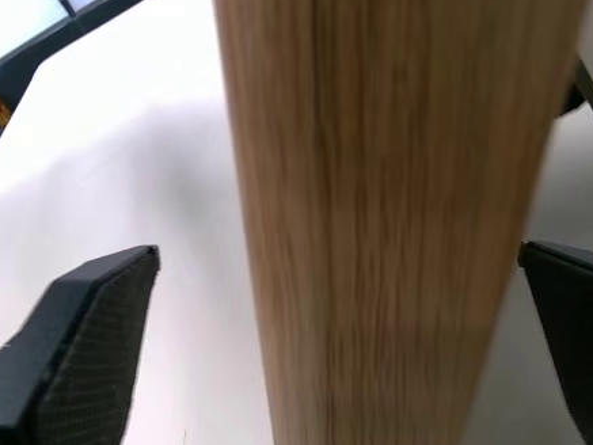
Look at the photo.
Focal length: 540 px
| distance camera to the surface at 326,267 (cm) | 7.6 |
| measured depth of the surface at 409,440 (cm) | 9.7 |
| the surface at 398,274 camera distance (cm) | 7.6 |
| the surface at 329,422 depth beyond the surface at 391,87 (cm) | 3.4 |
| sensor-to-surface at 288,239 distance (cm) | 7.7 |
